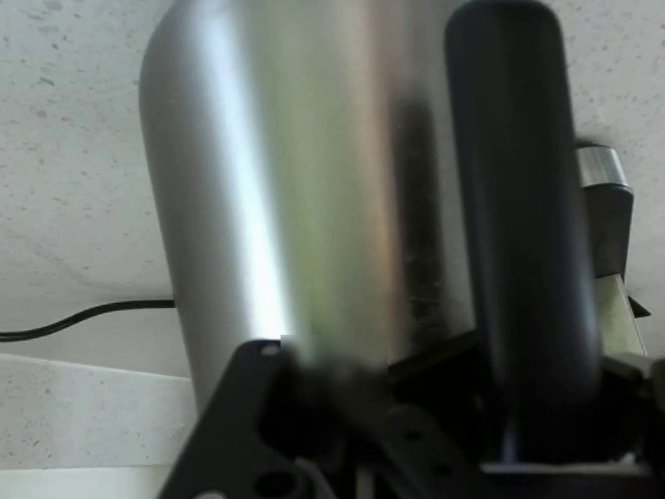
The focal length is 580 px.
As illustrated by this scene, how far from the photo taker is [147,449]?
0.66 meters

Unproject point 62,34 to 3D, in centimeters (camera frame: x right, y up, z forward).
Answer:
(-10.4, 8.3, 23.4)

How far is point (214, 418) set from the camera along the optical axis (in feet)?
0.34

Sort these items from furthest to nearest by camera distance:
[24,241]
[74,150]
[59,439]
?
[59,439], [24,241], [74,150]

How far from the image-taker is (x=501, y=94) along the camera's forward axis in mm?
124

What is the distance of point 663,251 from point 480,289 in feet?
1.59

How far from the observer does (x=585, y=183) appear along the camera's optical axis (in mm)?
321

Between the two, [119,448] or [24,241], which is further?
[119,448]

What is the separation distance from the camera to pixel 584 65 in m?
0.28

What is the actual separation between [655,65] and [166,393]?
60.6 centimetres

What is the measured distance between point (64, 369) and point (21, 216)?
1.006 ft

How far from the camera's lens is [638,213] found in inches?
17.37

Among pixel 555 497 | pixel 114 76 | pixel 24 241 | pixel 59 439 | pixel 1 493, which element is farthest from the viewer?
pixel 59 439

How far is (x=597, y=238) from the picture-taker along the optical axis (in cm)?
38.1

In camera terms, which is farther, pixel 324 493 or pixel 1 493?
pixel 1 493

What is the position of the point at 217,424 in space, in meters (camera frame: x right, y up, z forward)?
(-0.020, -0.030, 0.102)

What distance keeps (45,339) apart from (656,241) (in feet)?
1.83

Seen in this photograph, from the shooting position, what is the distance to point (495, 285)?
0.403 ft

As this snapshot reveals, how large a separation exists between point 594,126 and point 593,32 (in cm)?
8.1

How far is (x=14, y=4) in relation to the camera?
0.719 ft

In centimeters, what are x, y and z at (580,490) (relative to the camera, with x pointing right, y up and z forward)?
(3.8, -3.7, 8.7)

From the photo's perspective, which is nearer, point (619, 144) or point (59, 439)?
point (619, 144)

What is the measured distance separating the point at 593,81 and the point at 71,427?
566mm
